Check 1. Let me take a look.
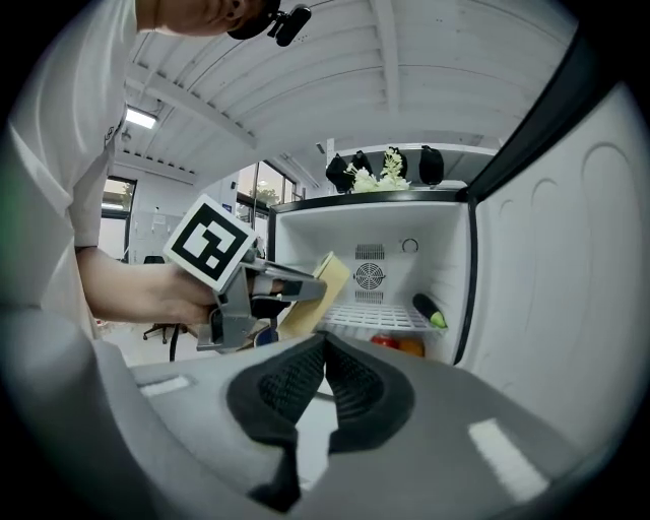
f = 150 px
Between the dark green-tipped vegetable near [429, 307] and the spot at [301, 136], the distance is 226.8 cm.
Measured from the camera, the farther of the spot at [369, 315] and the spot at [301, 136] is the spot at [301, 136].
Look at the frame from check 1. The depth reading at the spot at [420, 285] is 40.8 cm.
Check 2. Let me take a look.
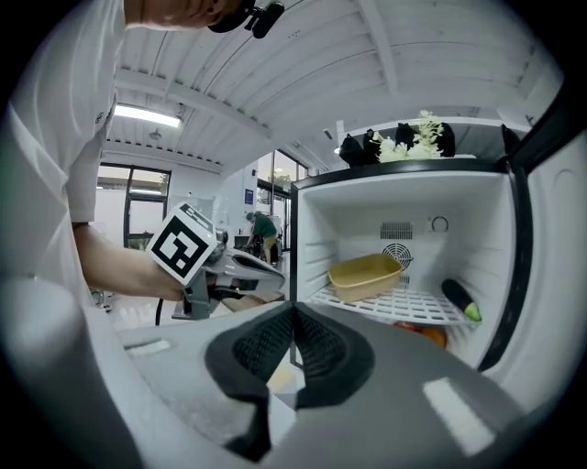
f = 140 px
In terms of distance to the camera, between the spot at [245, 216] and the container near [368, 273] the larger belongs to the spot at [245, 216].
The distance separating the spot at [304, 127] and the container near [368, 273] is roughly 216.7 cm.
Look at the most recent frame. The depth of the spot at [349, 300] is 27.4 cm.
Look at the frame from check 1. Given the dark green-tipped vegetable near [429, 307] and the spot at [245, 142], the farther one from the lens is the spot at [245, 142].
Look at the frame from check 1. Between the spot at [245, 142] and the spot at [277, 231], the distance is 234.4 cm.
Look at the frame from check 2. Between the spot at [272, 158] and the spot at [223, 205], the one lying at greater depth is the spot at [272, 158].
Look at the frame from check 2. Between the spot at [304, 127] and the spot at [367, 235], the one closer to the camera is the spot at [367, 235].
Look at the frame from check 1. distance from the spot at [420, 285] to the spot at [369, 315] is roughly 18.9 cm
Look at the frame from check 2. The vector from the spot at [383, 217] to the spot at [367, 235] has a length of 7.2 cm.
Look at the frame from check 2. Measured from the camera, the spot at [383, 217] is 35.6 cm away.
